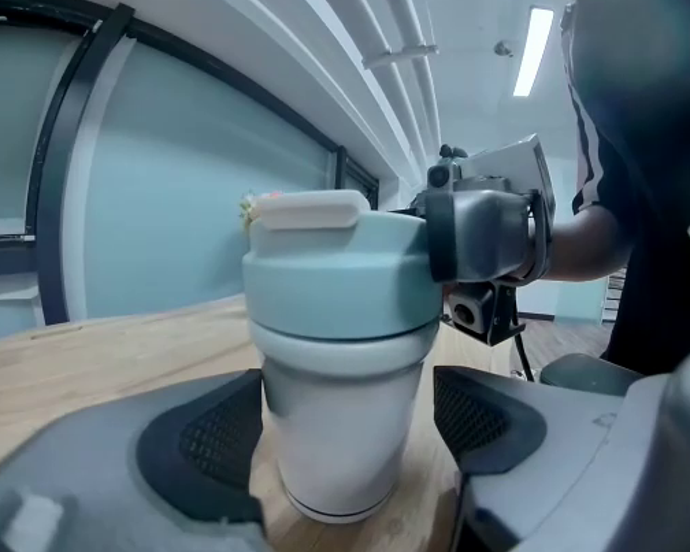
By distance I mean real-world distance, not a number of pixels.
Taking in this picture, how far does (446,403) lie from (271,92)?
4.720 ft

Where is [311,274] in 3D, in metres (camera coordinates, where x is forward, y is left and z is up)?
(0.051, 0.008, 0.000)

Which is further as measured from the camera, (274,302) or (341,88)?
(341,88)

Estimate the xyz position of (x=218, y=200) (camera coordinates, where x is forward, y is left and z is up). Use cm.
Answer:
(85.5, 59.9, 35.4)

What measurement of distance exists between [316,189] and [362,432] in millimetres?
1635

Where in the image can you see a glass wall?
(111, 199)

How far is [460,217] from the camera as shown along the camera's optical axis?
5.2 centimetres

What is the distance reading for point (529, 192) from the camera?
10.0cm

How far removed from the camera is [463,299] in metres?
0.143

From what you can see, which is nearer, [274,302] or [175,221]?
[274,302]

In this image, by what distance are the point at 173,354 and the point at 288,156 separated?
4.286 feet

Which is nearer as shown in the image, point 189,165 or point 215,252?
point 189,165

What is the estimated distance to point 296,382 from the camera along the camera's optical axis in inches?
2.43

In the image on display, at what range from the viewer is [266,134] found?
1020 millimetres

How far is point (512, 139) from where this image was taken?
2243mm

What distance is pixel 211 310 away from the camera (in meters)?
0.483

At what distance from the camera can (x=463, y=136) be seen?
2.563 metres

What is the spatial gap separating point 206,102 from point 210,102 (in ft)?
0.075
